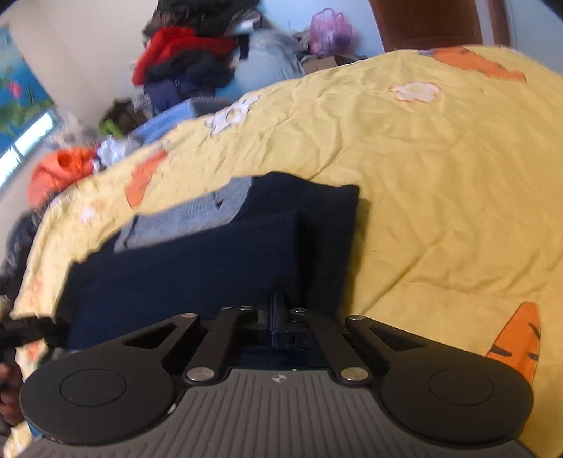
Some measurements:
what depth is the spot at pixel (x=96, y=154) at
The depth is 25.9 inches.

Could you work out the distance between the bedspread at (x=439, y=175) and the spot at pixel (x=448, y=169)?
I'd say 0.5 inches.

camera distance: the bedspread at (x=439, y=175) less than the purple bag at (x=330, y=31)? Yes or no?
Yes.

